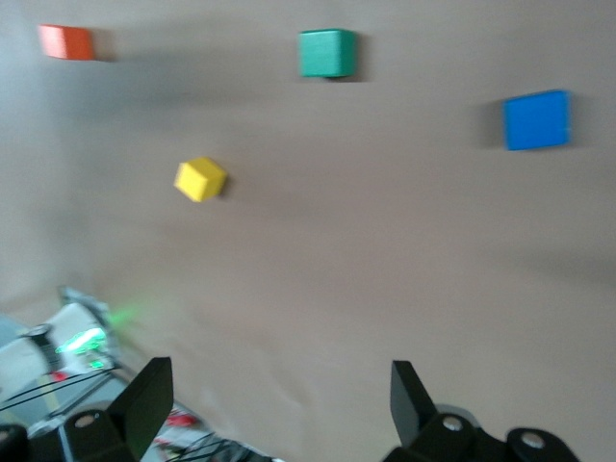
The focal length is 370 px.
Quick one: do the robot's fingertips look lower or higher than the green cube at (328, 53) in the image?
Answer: lower
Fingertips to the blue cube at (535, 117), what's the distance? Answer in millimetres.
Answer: 337 mm
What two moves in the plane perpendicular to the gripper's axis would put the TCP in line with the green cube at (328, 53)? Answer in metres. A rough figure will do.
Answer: 0.03 m to the right, then 0.23 m up
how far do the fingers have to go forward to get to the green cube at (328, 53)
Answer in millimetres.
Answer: 282 mm
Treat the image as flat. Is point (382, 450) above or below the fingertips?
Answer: below
